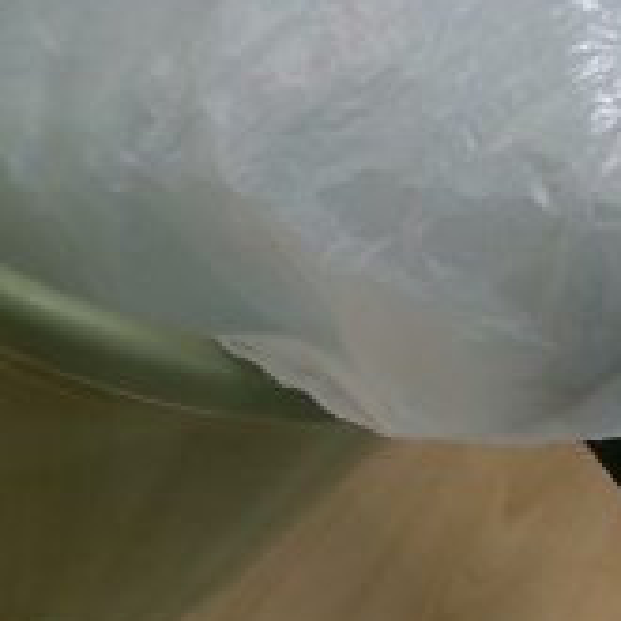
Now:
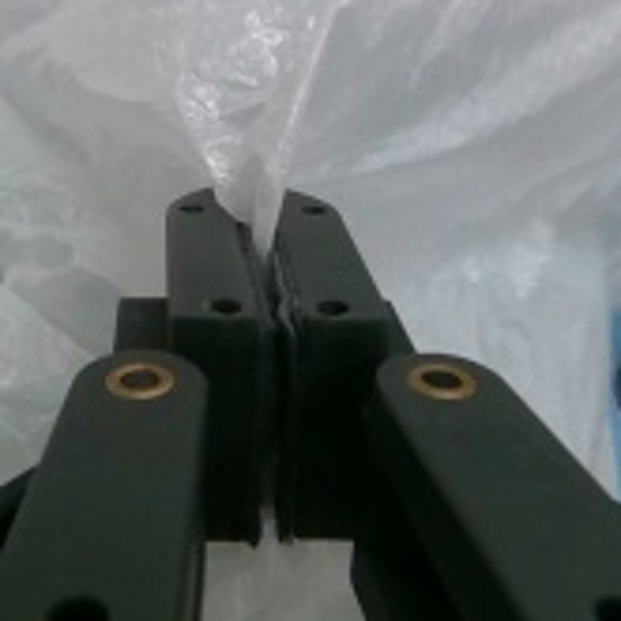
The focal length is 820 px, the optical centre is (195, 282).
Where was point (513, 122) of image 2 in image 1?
out of view
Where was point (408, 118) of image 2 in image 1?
out of view
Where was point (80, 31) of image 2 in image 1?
out of view
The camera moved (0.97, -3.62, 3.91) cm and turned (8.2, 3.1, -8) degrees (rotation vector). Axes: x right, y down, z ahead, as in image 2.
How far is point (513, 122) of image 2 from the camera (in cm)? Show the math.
Same point in image 1: out of view, so can't triangulate
Estimated depth ≈ 14.9 cm
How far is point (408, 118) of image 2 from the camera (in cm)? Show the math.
Same point in image 1: out of view, so can't triangulate
Estimated depth ≈ 14.3 cm
